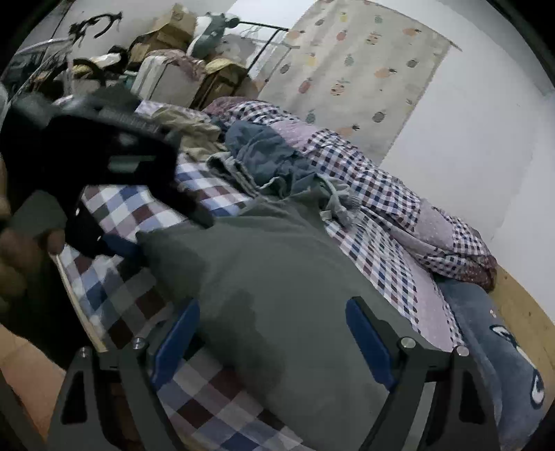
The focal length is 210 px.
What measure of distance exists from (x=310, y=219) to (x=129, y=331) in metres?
0.345

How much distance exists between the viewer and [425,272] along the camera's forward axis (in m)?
0.859

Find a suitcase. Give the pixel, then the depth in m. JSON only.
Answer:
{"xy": [160, 80], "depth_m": 0.885}

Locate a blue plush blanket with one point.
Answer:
(486, 330)

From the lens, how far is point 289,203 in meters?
0.390

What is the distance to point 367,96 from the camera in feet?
3.719

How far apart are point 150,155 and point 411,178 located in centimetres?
150.8

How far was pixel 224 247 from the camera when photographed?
8.77 inches

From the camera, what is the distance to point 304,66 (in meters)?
1.226

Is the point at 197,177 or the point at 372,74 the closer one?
the point at 197,177

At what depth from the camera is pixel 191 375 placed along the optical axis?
14.1cm

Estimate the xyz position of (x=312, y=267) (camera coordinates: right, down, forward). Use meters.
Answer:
(0.049, 0.034, 0.268)

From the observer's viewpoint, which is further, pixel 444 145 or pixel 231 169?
pixel 444 145

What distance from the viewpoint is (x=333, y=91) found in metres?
1.217

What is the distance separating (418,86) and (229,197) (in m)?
1.603

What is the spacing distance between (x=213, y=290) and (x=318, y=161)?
89.8cm

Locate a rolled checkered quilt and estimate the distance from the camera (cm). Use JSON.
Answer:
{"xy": [434, 236], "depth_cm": 80.0}

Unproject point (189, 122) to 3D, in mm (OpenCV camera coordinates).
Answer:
(-189, -267, 405)

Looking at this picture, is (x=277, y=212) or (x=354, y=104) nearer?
(x=277, y=212)

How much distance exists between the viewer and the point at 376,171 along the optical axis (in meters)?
0.911

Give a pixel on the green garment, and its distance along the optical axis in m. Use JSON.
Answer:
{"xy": [278, 278], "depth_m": 0.224}
